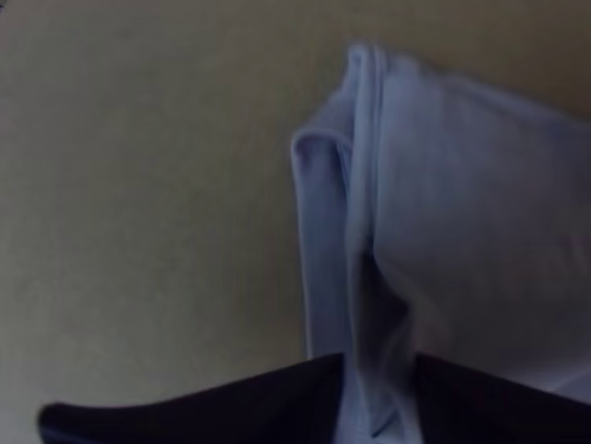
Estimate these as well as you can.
<question>Depth to pixel 303,158, please.
A: 8.2 centimetres
B: 11.6 centimetres
C: 5.8 centimetres
D: 16.4 centimetres</question>
<answer>D</answer>
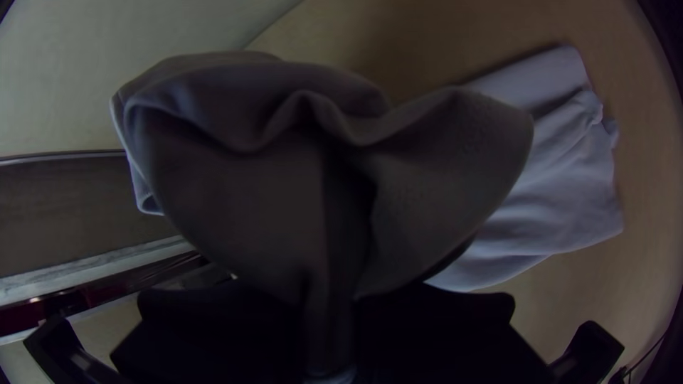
<question>Depth to pixel 188,16, please.
A: 22.0 centimetres
B: 33.8 centimetres</question>
<answer>A</answer>
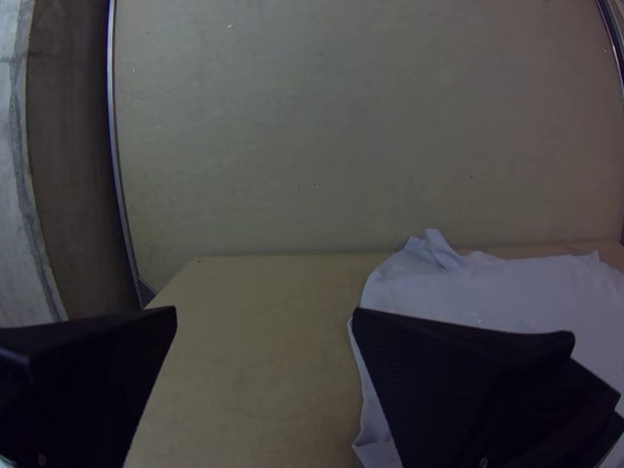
<question>Depth to pixel 300,432, please.
A: 39.1 centimetres
B: 20.4 centimetres
C: 10.7 centimetres</question>
<answer>B</answer>
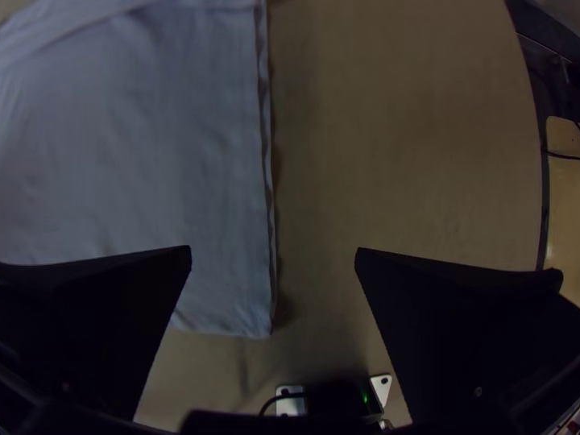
<question>Depth to pixel 325,224, please.
A: 42.5 centimetres
B: 21.5 centimetres</question>
<answer>B</answer>
